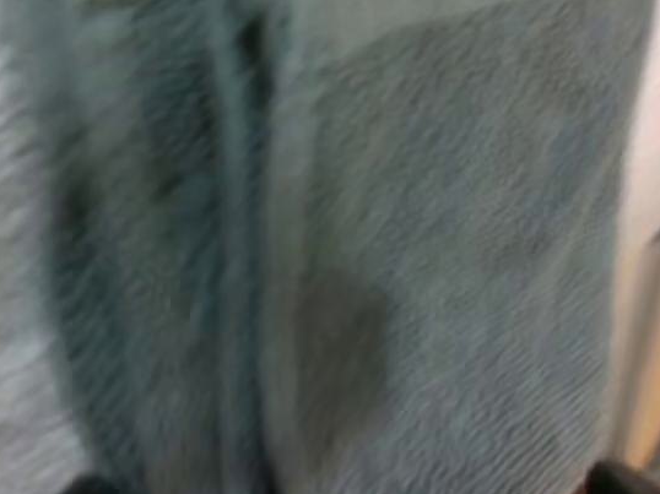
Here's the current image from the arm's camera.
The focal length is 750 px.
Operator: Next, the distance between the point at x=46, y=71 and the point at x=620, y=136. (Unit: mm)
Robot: 207
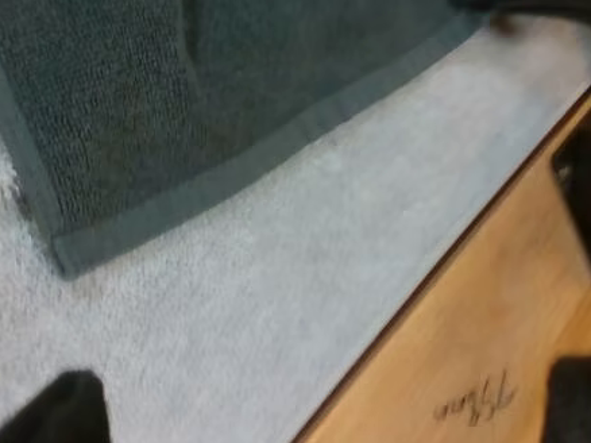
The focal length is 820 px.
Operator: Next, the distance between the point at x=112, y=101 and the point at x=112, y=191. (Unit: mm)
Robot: 29
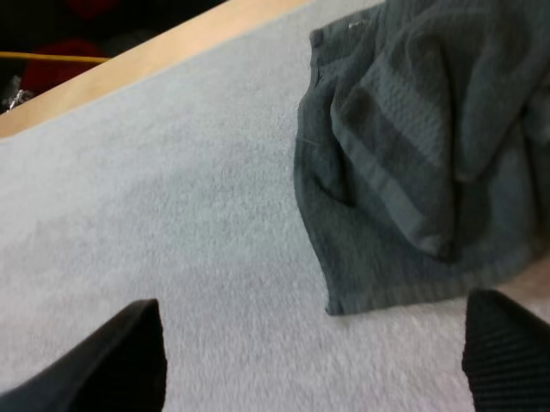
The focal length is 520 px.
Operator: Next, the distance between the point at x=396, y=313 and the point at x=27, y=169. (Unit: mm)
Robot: 517
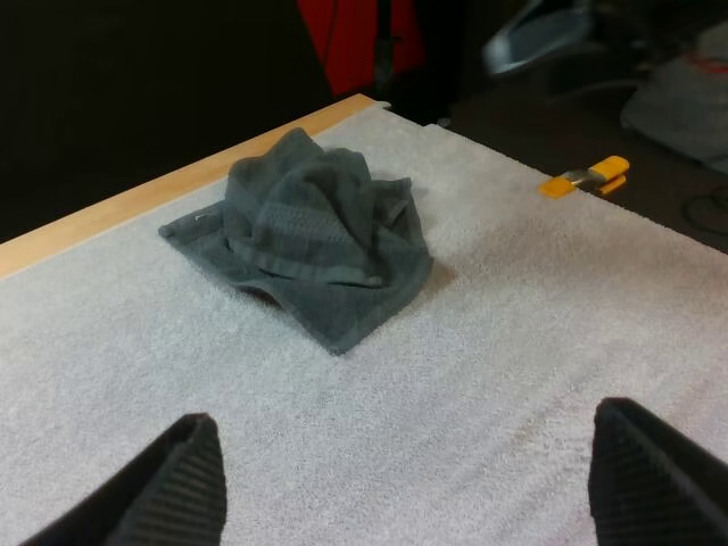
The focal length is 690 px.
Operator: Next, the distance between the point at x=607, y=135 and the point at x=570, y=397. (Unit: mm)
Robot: 893
